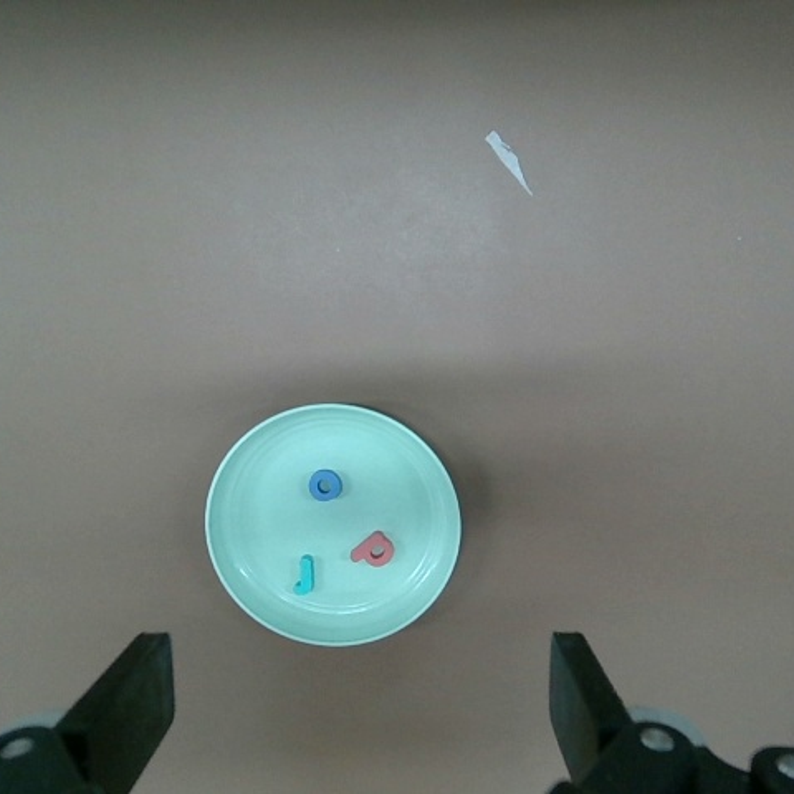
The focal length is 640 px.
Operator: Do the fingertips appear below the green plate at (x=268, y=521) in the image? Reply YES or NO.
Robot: YES.
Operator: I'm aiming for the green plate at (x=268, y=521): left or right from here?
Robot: left
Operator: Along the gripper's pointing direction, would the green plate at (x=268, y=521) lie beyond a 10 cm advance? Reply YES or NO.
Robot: YES.
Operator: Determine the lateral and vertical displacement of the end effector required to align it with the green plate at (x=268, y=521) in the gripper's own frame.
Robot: 9.8 cm left, 6.2 cm down.
